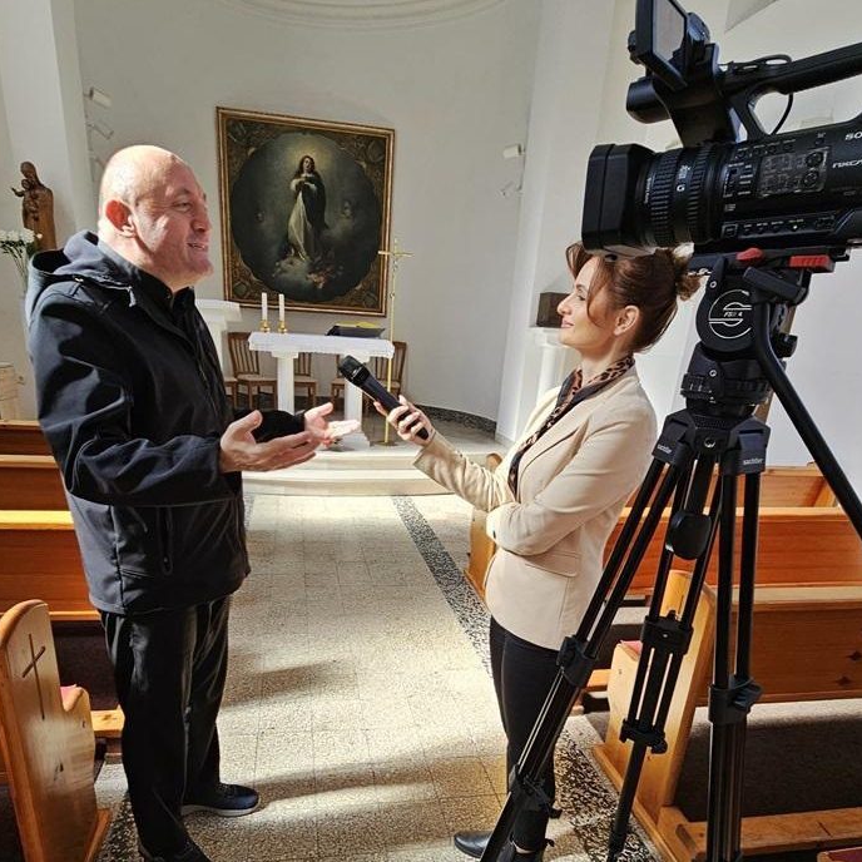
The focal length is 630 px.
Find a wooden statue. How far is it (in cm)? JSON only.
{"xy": [36, 207], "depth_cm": 465.3}
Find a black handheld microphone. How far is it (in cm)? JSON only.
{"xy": [371, 386], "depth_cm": 152.9}
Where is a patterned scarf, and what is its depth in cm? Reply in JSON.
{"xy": [566, 405], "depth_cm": 147.7}
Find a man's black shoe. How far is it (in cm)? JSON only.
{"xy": [224, 801], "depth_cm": 188.7}
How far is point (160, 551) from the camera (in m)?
1.416
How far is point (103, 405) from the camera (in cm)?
128.8
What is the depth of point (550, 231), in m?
5.517
